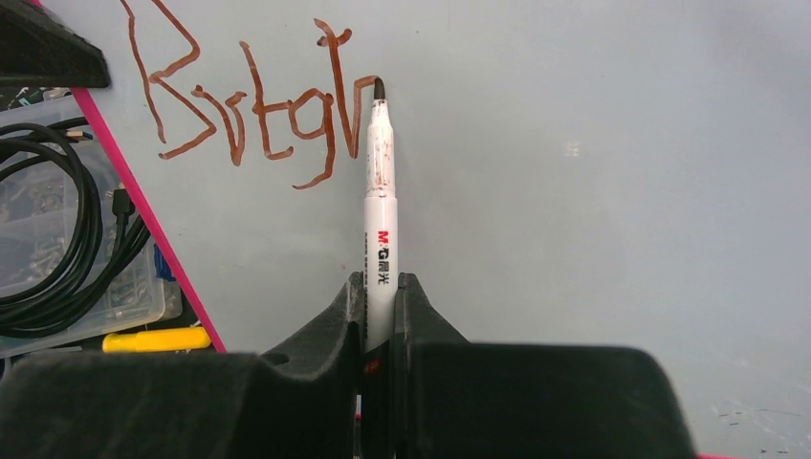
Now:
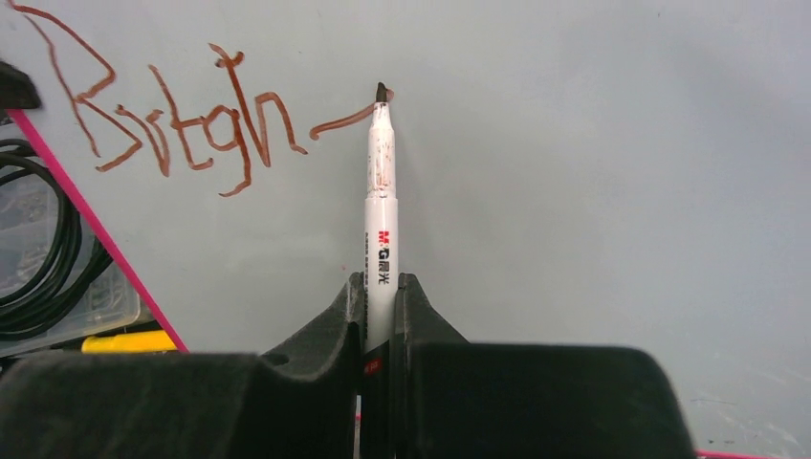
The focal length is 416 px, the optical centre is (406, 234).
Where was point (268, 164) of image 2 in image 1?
[354, 155]
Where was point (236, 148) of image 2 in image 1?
[322, 137]
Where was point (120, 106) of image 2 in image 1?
[198, 87]
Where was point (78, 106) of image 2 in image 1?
[151, 86]
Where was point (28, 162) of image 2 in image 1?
[43, 148]
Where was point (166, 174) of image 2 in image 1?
[237, 163]
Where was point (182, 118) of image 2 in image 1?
[266, 101]
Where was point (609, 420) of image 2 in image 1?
on the gripper
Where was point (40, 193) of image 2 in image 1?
[53, 181]
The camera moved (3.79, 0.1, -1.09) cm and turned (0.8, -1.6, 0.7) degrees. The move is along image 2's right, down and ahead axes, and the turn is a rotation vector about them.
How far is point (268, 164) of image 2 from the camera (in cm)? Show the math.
Same point in image 1: (354, 155)
Lens distortion: small
Without the rotation = (354, 155) rotated by (-0.8, 1.6, -0.7) degrees = (365, 162)
Disparity in x = 365 - 268 = 97 px
Pixels from centre = 365 - 406 = -41 px
Depth = (focal length * move right - pixels from centre * move ahead) / disparity = (416 * 3.79 - (-41) * (-1.09)) / 97 = (1576.64 - 44.69) / 97 = 1531.95 / 97 = 15.8 cm
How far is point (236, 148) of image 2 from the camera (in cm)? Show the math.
Same point in image 1: (322, 137)
Lens distortion: small
Without the rotation = (322, 137) rotated by (-0.8, 1.6, -0.7) degrees = (333, 145)
Disparity in x = 333 - 236 = 97 px
Pixels from centre = 333 - 406 = -73 px
Depth = (focal length * move right - pixels from centre * move ahead) / disparity = (416 * 3.79 - (-73) * (-1.09)) / 97 = (1576.64 - 79.57) / 97 = 1497.07 / 97 = 15.4 cm
